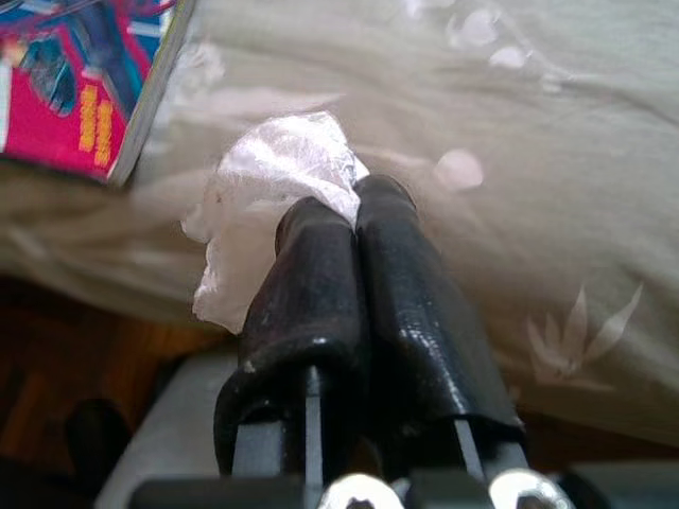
Please report the distance between the lens and the spot at pixel (295, 68). Tell me briefly. Answer: Its depth is about 20.1 centimetres.
How far into the scene is the spot at pixel (4, 170), counting from the camera? Tell me briefly. Answer: Roughly 19.5 centimetres.
I'd like the distance from the camera to the spot at pixel (582, 301). Tell me briefly. Answer: Looks like 19.4 centimetres.
Estimate the true distance between the spot at pixel (4, 170) and the spot at pixel (658, 33). Tell me briefly. Answer: They're about 32.2 centimetres apart.
From this vantage point, how far off is the spot at pixel (515, 376)? Tell me briefly. Answer: 20.2 centimetres, roughly.
